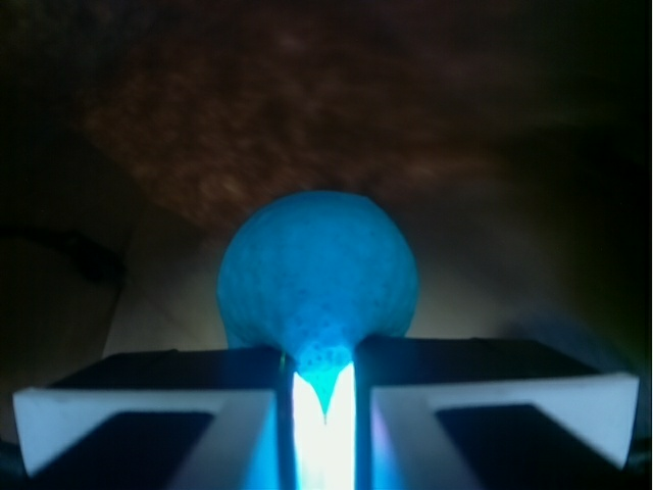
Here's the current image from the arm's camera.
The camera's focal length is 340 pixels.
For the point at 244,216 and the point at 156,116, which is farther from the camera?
the point at 244,216
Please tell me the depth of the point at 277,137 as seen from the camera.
~9.0 cm
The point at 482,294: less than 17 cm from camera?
yep
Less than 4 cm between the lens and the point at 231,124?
nope
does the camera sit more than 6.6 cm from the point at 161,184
yep
